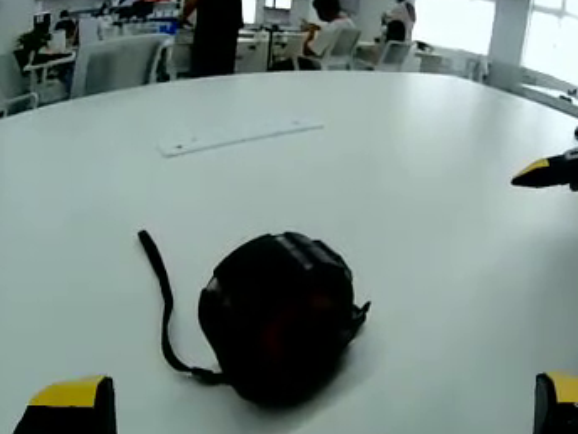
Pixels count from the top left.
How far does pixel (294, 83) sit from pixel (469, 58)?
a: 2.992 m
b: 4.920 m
b
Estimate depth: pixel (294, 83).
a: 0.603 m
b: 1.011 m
b
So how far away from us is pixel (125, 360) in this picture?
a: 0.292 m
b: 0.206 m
b
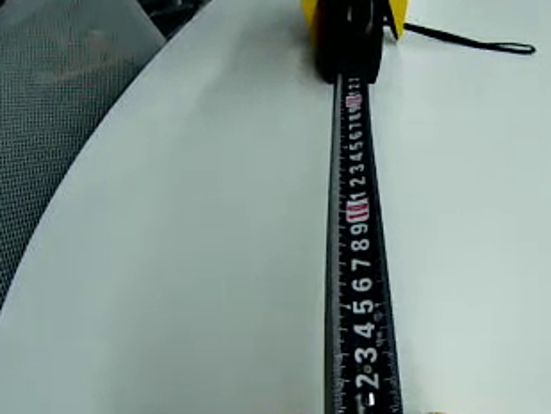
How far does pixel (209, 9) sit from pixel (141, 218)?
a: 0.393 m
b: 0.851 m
a
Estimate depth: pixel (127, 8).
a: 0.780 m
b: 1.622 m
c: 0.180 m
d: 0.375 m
d
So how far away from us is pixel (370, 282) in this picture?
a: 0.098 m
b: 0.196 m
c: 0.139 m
c
